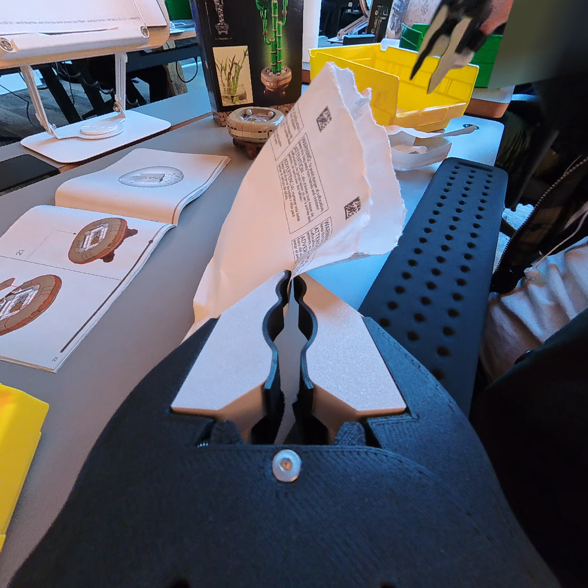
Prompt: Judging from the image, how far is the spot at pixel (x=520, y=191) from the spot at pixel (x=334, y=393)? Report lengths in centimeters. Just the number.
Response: 126.9

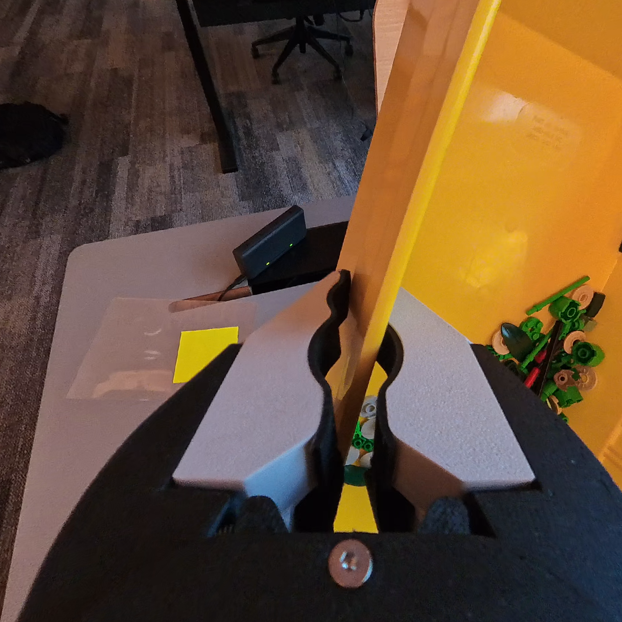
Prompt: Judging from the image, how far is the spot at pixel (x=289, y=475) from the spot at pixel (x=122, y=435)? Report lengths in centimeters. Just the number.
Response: 47.7

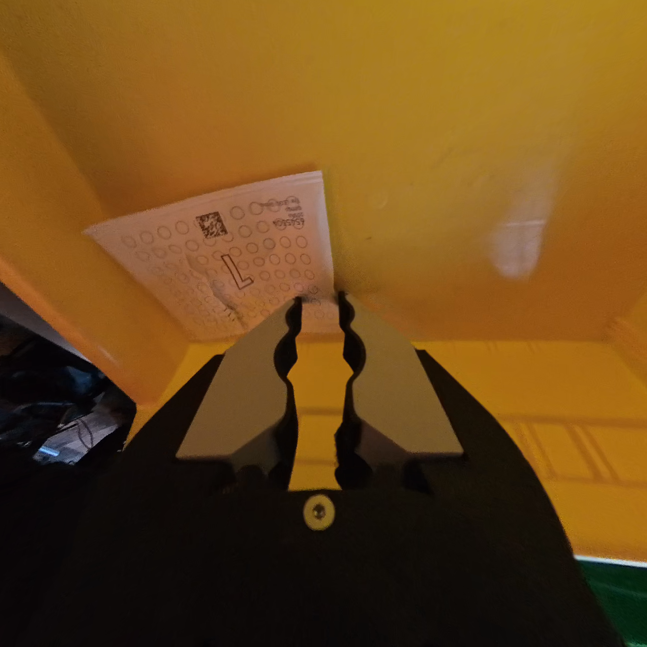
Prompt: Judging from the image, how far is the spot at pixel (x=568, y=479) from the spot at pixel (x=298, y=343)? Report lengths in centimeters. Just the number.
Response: 15.0

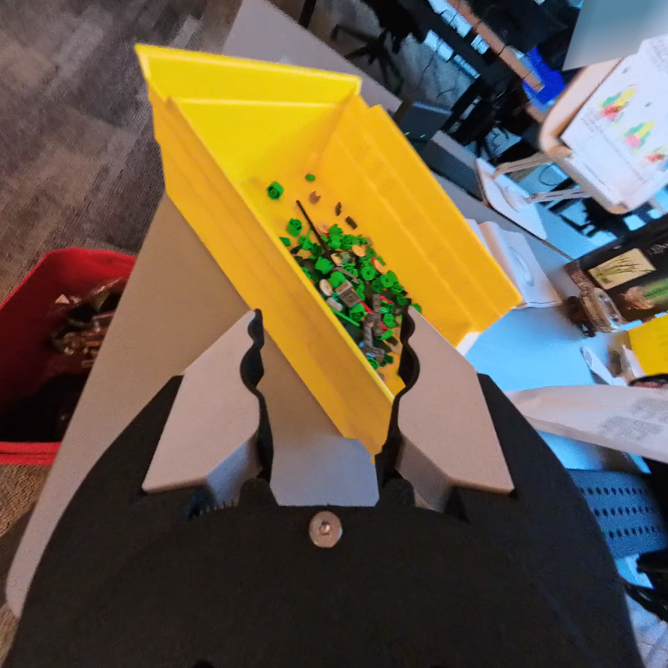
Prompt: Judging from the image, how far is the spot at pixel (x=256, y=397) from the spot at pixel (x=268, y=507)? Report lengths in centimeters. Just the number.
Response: 3.3

